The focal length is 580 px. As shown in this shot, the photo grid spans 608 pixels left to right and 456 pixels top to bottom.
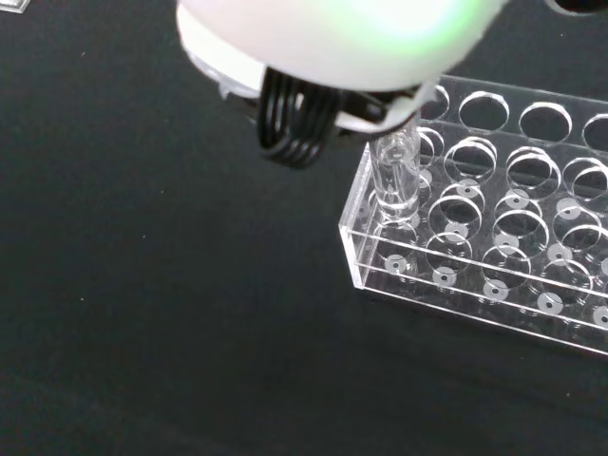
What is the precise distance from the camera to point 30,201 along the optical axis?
0.344 meters

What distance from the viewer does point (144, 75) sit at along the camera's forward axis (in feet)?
1.212

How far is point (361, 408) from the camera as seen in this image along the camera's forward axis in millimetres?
270

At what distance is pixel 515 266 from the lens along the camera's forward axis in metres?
0.281

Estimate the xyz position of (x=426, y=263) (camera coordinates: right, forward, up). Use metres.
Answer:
(0.059, 0.289, -0.017)

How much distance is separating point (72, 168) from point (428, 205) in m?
0.210

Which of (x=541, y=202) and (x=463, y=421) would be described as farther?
(x=541, y=202)

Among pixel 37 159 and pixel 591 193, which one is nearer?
pixel 591 193

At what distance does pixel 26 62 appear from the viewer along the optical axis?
389mm

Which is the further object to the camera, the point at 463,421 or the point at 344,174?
the point at 344,174

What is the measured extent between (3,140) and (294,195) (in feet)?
0.630

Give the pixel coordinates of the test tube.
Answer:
(396, 181)

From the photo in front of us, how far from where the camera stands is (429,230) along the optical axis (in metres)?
0.295

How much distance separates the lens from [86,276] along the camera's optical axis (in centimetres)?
31.9

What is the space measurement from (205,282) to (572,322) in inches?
7.09

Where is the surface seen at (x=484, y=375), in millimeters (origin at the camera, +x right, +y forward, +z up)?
(82, 268, -68)

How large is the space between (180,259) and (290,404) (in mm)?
98

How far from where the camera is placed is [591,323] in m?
0.267
